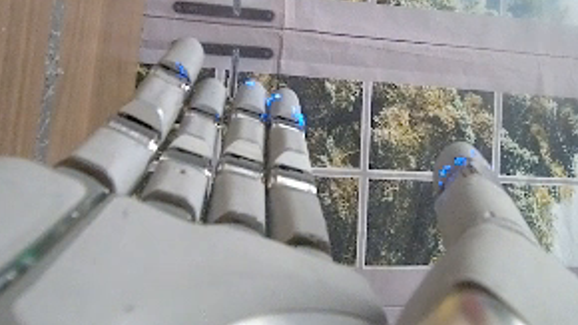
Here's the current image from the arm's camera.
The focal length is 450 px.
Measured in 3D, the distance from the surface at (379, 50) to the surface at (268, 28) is 155 mm.
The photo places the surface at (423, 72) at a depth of 608 mm.
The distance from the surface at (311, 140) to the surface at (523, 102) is 319 mm.
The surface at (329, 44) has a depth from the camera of 587 mm.
